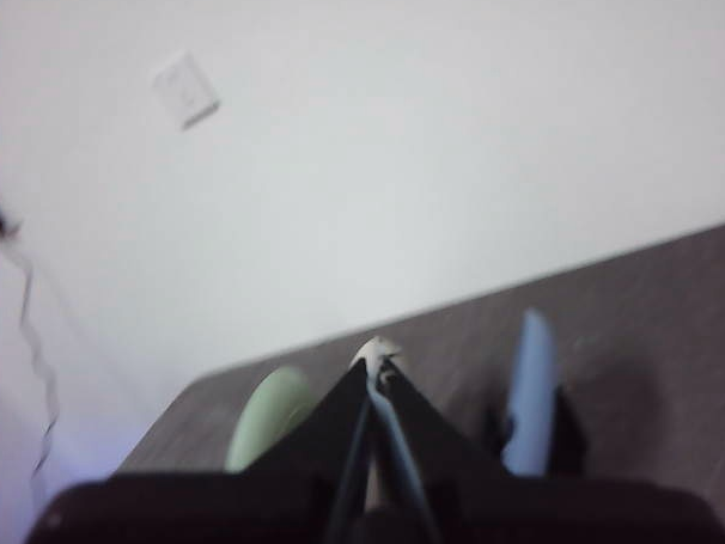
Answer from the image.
3D dist point (627, 270) to point (655, 17) (m)	0.323
point-to-point distance point (168, 387)–point (23, 208) (m)	0.479
d(point (645, 240), point (176, 291)) (m)	0.852
